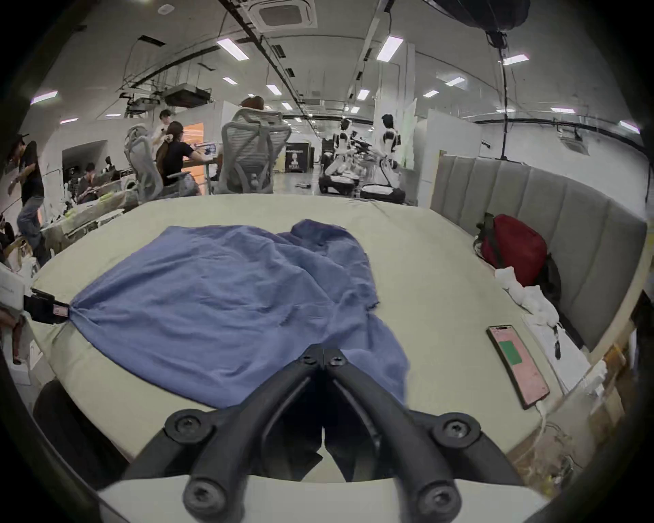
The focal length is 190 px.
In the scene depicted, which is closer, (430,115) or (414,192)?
(430,115)

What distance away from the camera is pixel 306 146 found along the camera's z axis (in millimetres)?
6507

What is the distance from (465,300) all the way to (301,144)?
25.425 ft

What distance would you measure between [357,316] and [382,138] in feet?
9.978

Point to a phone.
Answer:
(517, 365)

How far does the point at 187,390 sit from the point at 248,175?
4.615ft

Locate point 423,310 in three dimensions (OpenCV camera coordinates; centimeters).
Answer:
(16.1, 8.1, 29.3)

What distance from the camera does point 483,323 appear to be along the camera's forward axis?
0.263m

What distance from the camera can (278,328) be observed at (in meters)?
0.236

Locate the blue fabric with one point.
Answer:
(225,301)

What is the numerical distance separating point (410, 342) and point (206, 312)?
0.964ft

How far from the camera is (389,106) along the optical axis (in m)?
4.272

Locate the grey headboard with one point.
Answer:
[552,212]

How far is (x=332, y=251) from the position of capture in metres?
0.412

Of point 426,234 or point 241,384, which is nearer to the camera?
point 241,384

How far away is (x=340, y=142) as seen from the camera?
3.182 m

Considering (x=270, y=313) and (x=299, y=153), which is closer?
(x=270, y=313)

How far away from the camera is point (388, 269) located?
0.397 metres

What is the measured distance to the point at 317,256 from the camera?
0.359 meters

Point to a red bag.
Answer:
(509, 247)

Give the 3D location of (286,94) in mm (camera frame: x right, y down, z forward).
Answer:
(-1588, -6568, 5663)
